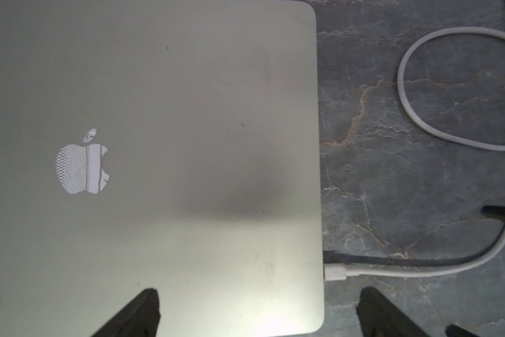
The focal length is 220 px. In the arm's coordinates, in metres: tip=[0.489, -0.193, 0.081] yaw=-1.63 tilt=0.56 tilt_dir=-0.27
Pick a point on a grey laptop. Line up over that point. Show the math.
Grey laptop: pixel (128, 152)
Going straight down, the gripper lands at: (243, 263)
Offset right in the picture: about -0.074 m
Offset up in the picture: about 0.068 m
Picture right, in the arm's axes = (cos(yaw), sin(yaw)) = (cos(-1.63), sin(-1.63)) = (-0.059, -0.998)
Picture up, in the arm's axes = (-sin(yaw), cos(yaw)) = (0.998, -0.059)
Move = offset right * picture right + offset up * picture up = -0.074 * (-0.059, -0.998) + 0.068 * (0.998, -0.059) = (0.072, 0.070) m
Target = tip + move = (0.489, -0.193) + (0.072, 0.070) = (0.561, -0.123) m
Distance to move = sqrt(0.072^2 + 0.070^2) = 0.100 m
Already lined up (within 0.02 m)? 0.100 >= 0.02, so no
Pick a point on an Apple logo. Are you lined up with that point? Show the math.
Apple logo: pixel (80, 174)
Going straight down, the gripper lands at: (243, 263)
Offset right in the picture: about -0.101 m
Offset up in the picture: about 0.054 m
Picture right, in the arm's axes = (cos(yaw), sin(yaw)) = (cos(-1.63), sin(-1.63)) = (-0.059, -0.998)
Picture up, in the arm's axes = (-sin(yaw), cos(yaw)) = (0.998, -0.059)
Move = offset right * picture right + offset up * picture up = -0.101 * (-0.059, -0.998) + 0.054 * (0.998, -0.059) = (0.060, 0.098) m
Target = tip + move = (0.489, -0.193) + (0.060, 0.098) = (0.549, -0.095) m
Distance to move = sqrt(0.060^2 + 0.098^2) = 0.115 m
Lined up (within 0.02 m)? 0.115 >= 0.02, so no
